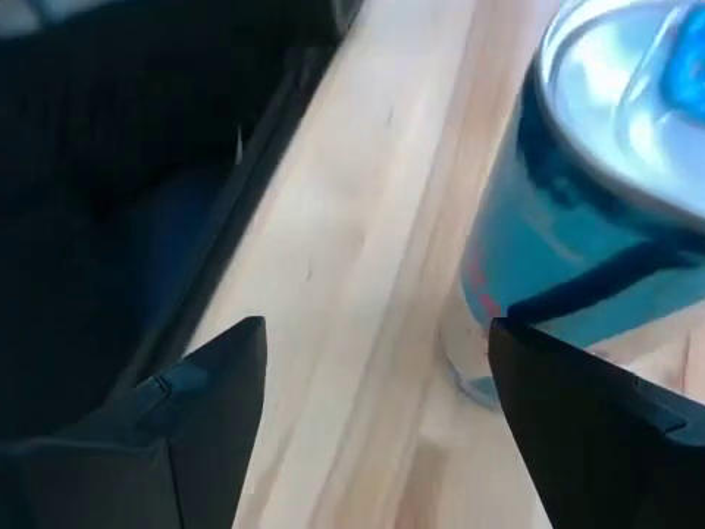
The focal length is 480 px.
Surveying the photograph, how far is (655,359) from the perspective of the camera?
7.33 inches

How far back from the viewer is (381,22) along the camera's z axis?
0.273 metres

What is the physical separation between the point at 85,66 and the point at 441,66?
213mm

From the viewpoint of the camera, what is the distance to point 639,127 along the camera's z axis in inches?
2.79

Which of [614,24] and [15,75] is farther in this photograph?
[15,75]

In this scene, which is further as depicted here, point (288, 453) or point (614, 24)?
point (288, 453)

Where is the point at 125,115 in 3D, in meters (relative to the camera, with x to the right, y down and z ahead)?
(-0.134, -0.088, 0.278)

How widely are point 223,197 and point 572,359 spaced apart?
18.4cm

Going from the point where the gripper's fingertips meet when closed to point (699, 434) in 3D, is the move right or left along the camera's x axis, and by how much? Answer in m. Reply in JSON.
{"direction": "right", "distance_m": 0.034}

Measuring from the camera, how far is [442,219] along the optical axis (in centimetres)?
21.9

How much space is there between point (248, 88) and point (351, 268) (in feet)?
0.418

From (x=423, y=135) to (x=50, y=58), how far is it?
9.30 inches

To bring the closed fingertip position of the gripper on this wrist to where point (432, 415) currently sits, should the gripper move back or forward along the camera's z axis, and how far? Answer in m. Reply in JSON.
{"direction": "forward", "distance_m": 0.073}

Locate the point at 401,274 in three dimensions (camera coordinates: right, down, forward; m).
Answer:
(0.021, 0.004, 0.209)

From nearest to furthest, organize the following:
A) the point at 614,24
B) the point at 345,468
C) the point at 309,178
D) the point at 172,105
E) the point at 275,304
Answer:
the point at 614,24 → the point at 345,468 → the point at 275,304 → the point at 309,178 → the point at 172,105

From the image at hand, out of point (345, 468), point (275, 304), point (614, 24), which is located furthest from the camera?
point (275, 304)

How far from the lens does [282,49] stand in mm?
264

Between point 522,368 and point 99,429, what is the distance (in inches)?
2.83

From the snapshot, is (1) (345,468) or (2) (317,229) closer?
(1) (345,468)

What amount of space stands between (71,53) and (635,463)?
346 millimetres

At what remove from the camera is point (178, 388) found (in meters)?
0.071

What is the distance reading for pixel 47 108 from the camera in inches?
11.15

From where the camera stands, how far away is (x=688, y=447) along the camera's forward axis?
2.18 inches

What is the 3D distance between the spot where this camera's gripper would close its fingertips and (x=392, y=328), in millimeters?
90

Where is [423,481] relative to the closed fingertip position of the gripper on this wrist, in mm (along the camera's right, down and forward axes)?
(17, 60, 63)

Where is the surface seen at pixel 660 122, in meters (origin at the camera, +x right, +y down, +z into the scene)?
(0.046, -0.021, 0.072)

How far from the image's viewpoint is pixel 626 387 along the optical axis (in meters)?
0.072
